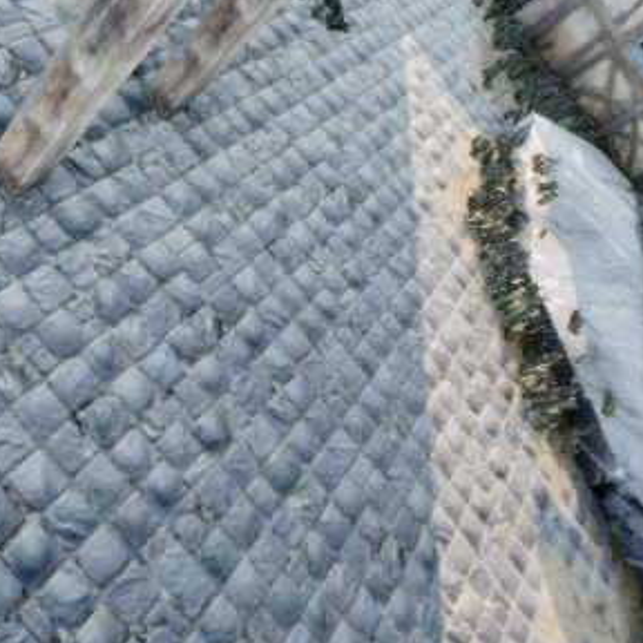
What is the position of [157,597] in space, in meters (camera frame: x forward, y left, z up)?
(3.66, 0.86, -1.42)

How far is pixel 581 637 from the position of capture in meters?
5.97

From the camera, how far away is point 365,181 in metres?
6.28

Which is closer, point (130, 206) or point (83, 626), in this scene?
point (83, 626)

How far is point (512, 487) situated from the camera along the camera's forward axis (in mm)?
6085

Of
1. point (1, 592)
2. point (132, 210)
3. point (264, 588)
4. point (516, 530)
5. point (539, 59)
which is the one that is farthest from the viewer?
point (539, 59)

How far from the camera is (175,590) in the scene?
374 centimetres

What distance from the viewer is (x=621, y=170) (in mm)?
10021

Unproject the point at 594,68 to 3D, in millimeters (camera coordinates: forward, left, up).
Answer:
(9508, -3511, 3300)

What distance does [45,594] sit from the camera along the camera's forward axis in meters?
3.29

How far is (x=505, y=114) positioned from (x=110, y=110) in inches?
217

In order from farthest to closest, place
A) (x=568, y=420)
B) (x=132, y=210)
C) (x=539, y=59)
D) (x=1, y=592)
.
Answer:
(x=539, y=59)
(x=568, y=420)
(x=132, y=210)
(x=1, y=592)

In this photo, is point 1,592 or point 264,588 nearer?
point 1,592

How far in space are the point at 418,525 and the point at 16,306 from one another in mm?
3128

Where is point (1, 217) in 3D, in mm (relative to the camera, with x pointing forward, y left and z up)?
(3814, 1777, 574)

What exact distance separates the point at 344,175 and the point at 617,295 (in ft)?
11.9

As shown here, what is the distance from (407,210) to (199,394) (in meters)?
3.09

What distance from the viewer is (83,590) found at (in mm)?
3417

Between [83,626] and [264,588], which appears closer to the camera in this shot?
[83,626]

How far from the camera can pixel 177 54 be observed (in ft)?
14.9

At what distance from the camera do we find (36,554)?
3327 millimetres

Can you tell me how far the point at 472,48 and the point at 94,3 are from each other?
22.5ft

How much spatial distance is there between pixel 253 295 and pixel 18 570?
2.31 metres
